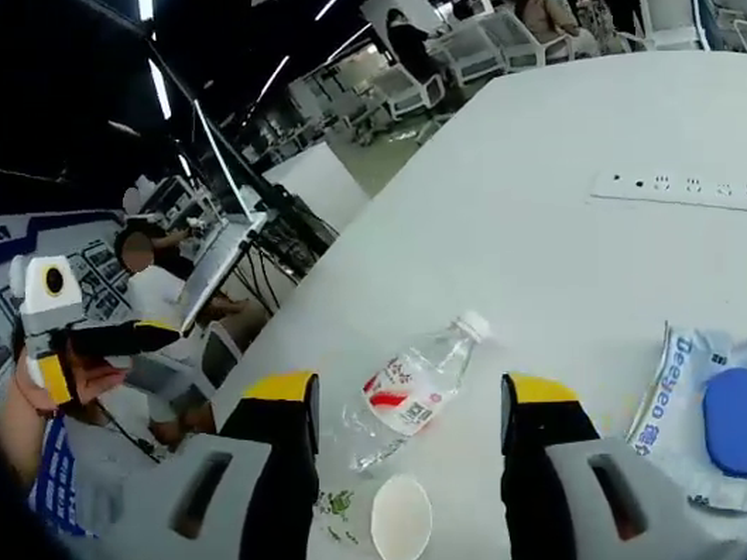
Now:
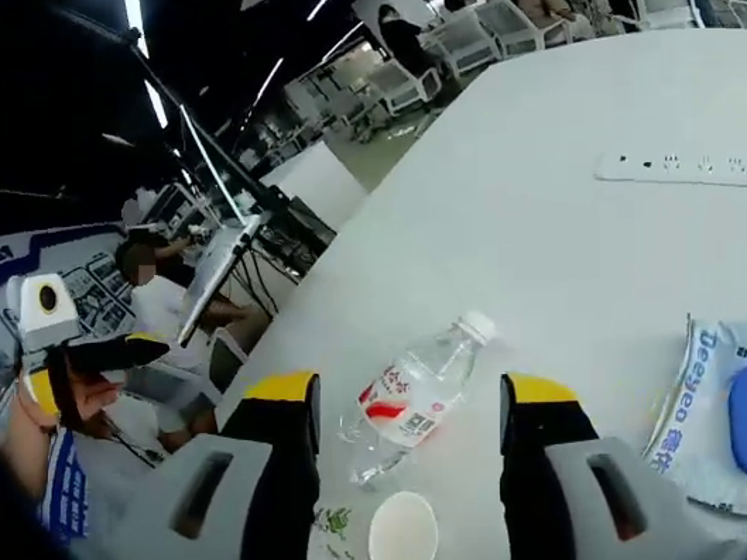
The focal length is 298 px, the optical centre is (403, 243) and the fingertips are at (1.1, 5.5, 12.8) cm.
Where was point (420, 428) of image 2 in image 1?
[419, 417]
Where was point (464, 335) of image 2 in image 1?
[462, 334]
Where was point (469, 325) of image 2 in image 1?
[467, 324]
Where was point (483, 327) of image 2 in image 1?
[479, 326]
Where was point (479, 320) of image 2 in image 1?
[476, 320]
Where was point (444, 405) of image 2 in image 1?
[441, 396]
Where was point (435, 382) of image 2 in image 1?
[435, 375]
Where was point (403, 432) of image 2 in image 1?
[403, 420]
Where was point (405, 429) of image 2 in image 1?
[406, 417]
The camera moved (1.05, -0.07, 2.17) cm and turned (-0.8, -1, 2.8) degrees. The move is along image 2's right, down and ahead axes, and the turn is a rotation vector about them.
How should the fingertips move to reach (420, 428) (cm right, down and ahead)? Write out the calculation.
Same point in image 1: (419, 417)
Lens distortion: too large to triangulate
Depth by eye ≈ 18.3 cm
Right of the camera ≈ 1.2 cm
Down from the camera ≈ 13.2 cm
From the fingertips = (right, down, depth) - fingertips = (1.2, 13.2, 18.3) - (1.1, 5.5, 12.8) = (0.1, 7.7, 5.5) cm
Between the fingers? no
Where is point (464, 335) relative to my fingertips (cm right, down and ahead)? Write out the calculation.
Same point in image 1: (462, 334)
Lens distortion: small
Corrected for the turn = (462, 334) rotated by (0.8, 1, -2.8) degrees = (471, 327)
Shift in y = 327 - 335 = -8 px, too small to triangulate
Depth by eye ≈ 20.8 cm
Right of the camera ≈ 4.5 cm
Down from the camera ≈ 6.8 cm
From the fingertips = (right, down, depth) - fingertips = (4.5, 6.8, 20.8) - (1.1, 5.5, 12.8) = (3.4, 1.3, 8.0) cm
Between the fingers? no
